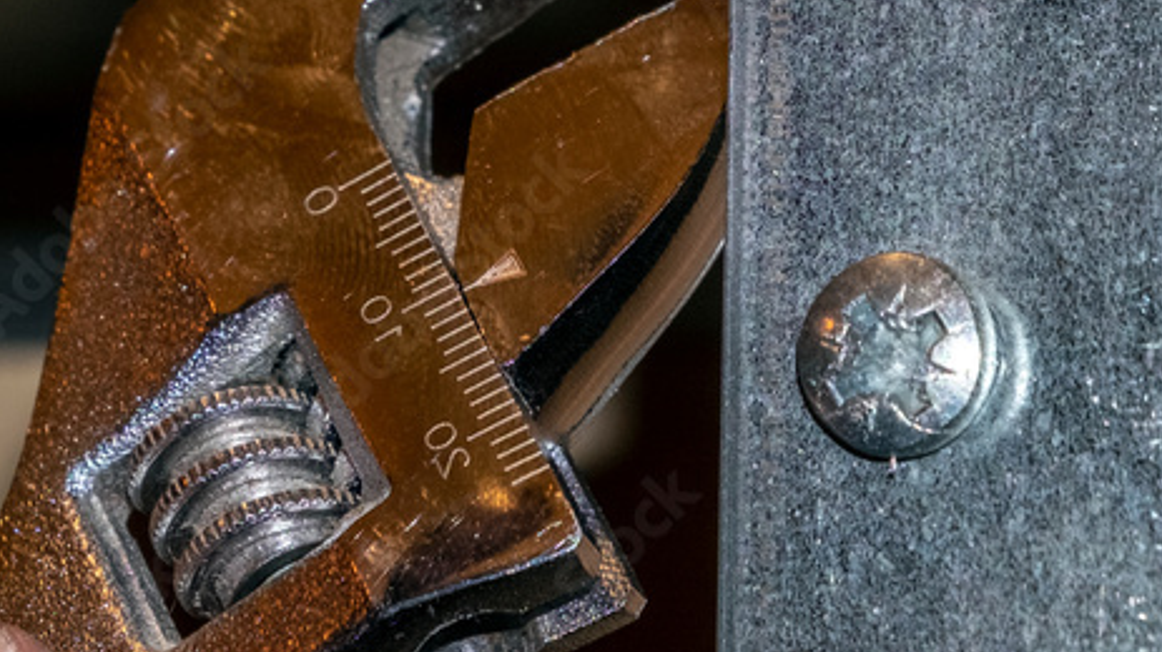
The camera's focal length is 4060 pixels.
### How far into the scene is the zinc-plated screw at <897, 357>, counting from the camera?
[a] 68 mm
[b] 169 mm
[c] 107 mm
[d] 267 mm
[d] 267 mm

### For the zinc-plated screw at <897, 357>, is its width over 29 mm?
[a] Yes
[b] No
[b] No

